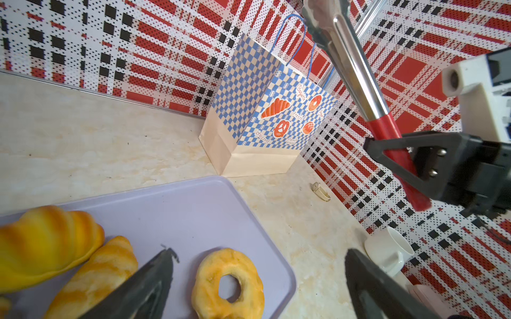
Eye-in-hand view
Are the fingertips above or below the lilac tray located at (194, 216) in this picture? The fingertips appear below the lilac tray located at (194, 216) in the picture.
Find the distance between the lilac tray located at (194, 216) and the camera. 32.3 centimeters or so.
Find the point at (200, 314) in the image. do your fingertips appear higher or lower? In the image, the fingertips appear higher than the point at (200, 314).
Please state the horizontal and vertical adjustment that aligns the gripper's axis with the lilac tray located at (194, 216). Go 11.4 centimeters left and 14.6 centimeters down.
